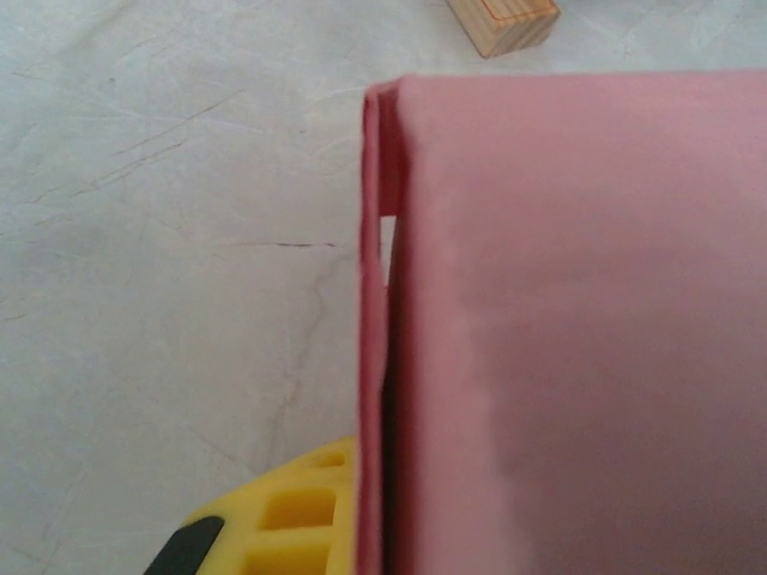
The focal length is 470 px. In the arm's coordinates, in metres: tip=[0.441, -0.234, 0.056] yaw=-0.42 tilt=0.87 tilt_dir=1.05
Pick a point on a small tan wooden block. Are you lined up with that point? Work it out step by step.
Small tan wooden block: at (501, 26)
Going straight down, the gripper lands at: (364, 473)
Error right in the image ~ 0.045 m
Error up in the image ~ 0.148 m
Image right, in the arm's axes = (cos(yaw), sin(yaw)) = (cos(-0.42), sin(-0.42)) = (0.913, -0.408)
Image up, in the arm's axes = (-sin(yaw), cos(yaw)) = (0.408, 0.913)
Move = error right * image right + error up * image up = 0.045 * (0.913, -0.408) + 0.148 * (0.408, 0.913) = (0.101, 0.117) m
Target = tip + move = (0.441, -0.234) + (0.101, 0.117) = (0.542, -0.117) m
Distance to move = sqrt(0.101**2 + 0.117**2) = 0.155 m
Lined up (within 0.02 m)? 0.155 >= 0.02, so no
